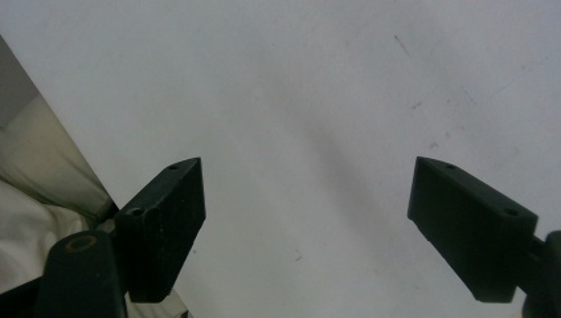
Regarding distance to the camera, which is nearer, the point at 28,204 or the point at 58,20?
the point at 58,20

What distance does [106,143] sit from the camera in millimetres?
222

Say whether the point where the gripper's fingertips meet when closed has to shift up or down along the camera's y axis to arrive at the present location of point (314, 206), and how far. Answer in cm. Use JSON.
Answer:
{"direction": "down", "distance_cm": 2.6}

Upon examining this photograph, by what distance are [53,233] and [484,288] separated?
0.470 m

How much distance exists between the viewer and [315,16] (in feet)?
0.613

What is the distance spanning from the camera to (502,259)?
2.66 inches

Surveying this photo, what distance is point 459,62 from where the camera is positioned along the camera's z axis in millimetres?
174

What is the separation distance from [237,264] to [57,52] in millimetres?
216

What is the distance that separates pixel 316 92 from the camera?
0.191 metres

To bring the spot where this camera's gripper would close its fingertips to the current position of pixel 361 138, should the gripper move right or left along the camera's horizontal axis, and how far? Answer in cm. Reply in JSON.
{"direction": "right", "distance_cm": 4.5}

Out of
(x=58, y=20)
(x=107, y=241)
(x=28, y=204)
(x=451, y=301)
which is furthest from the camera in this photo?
(x=28, y=204)

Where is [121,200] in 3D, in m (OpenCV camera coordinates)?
(-0.123, 0.033, 0.222)

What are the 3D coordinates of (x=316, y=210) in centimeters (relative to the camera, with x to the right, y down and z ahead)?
(2.5, 3.5, 19.7)

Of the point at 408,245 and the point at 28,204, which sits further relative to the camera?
the point at 28,204

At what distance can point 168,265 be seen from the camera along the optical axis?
7.4cm

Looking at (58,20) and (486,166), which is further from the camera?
(58,20)

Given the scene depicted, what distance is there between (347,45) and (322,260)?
5.69 inches

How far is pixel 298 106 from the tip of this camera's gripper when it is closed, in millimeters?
91

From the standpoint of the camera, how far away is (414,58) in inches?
7.01

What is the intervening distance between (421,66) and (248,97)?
113 millimetres

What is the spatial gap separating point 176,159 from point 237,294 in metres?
0.110

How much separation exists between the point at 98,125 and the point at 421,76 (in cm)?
23.4

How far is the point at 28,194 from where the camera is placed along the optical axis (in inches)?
15.22

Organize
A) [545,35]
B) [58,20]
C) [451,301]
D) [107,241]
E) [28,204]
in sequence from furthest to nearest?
1. [28,204]
2. [58,20]
3. [451,301]
4. [545,35]
5. [107,241]

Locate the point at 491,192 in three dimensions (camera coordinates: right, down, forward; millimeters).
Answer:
(57, 9, 76)

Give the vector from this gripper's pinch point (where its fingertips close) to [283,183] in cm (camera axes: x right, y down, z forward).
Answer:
(-0.6, 1.1, 8.7)

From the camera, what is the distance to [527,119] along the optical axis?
16.9 cm
